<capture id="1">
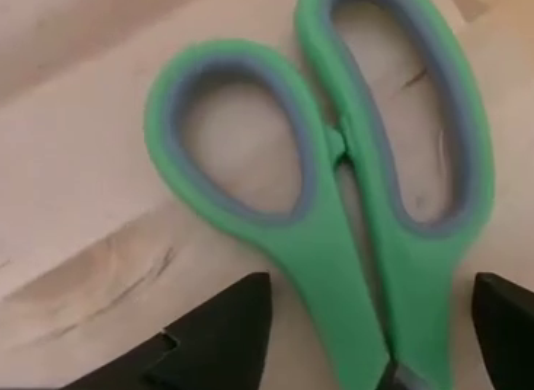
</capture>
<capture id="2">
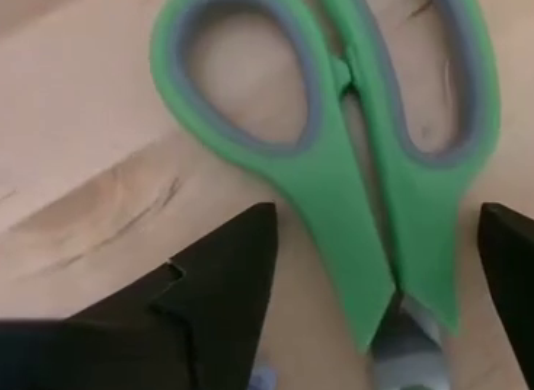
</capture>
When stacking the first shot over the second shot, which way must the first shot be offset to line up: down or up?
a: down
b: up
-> b
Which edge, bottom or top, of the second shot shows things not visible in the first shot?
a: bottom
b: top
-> a
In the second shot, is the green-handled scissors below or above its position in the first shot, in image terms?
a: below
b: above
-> b
